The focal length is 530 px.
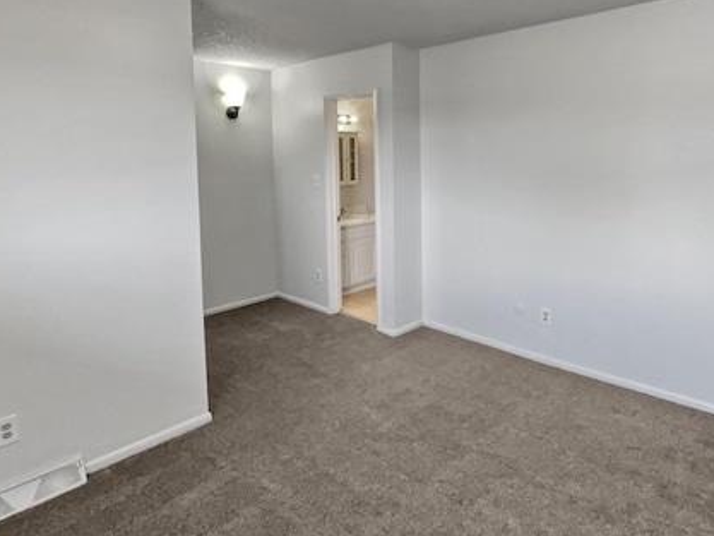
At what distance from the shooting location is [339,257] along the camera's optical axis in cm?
518

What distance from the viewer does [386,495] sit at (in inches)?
94.6

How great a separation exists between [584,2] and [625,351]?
2.15m

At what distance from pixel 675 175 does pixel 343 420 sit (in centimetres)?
240

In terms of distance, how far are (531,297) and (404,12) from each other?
2.12m

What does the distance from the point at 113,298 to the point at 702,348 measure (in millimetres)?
3257

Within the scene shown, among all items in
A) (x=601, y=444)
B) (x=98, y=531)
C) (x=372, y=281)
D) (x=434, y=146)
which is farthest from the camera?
(x=372, y=281)

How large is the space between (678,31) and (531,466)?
8.19 ft

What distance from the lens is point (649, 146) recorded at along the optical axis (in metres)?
3.06

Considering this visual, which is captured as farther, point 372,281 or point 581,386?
point 372,281

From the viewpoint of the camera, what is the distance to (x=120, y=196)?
2671 mm

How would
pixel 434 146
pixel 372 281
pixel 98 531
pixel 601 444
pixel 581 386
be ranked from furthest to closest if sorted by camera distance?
pixel 372 281 → pixel 434 146 → pixel 581 386 → pixel 601 444 → pixel 98 531

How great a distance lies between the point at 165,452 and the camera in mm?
2853

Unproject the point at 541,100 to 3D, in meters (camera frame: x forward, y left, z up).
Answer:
(3.55, -1.27, 1.15)

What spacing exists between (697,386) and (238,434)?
2.70 meters

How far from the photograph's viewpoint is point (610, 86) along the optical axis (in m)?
3.19

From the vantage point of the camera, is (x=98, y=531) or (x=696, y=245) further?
(x=696, y=245)

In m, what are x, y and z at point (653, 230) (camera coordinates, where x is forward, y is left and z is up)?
(3.12, -1.81, 0.23)

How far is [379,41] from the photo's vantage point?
401 cm

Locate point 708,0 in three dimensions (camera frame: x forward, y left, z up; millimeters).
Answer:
(2710, -1879, 1428)

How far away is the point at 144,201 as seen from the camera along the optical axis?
9.04 ft

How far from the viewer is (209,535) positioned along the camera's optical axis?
221 centimetres
